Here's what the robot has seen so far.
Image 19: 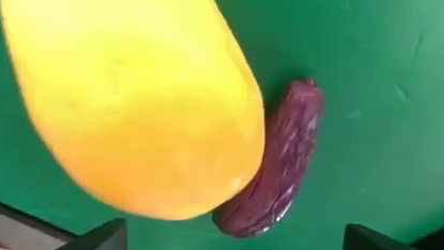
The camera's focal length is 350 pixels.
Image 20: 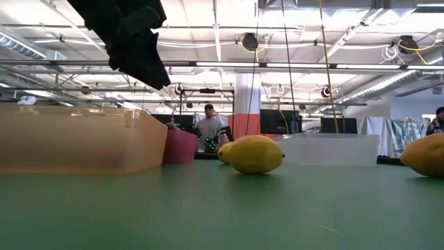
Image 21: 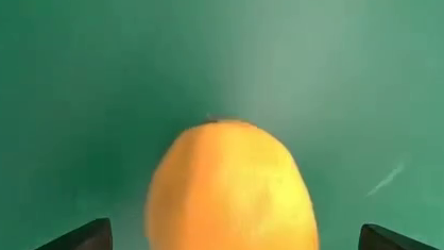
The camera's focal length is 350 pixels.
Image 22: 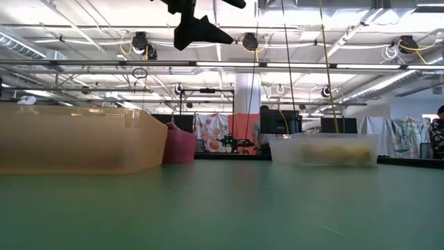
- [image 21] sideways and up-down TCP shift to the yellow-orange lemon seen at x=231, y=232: 0.4 cm left, 1.0 cm up.
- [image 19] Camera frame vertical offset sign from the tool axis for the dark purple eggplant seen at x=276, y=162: Up.
